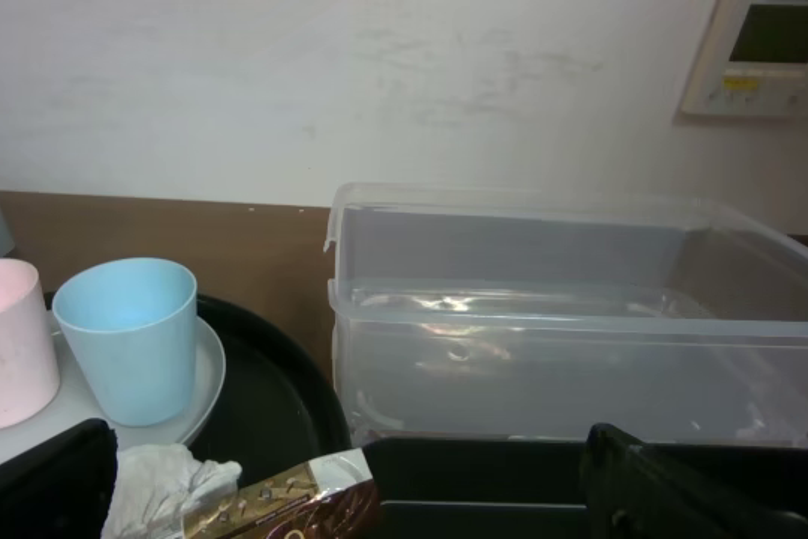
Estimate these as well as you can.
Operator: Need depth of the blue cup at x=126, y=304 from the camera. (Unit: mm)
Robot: It's about 310 mm away.
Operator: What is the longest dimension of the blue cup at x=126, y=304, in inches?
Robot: around 4 in
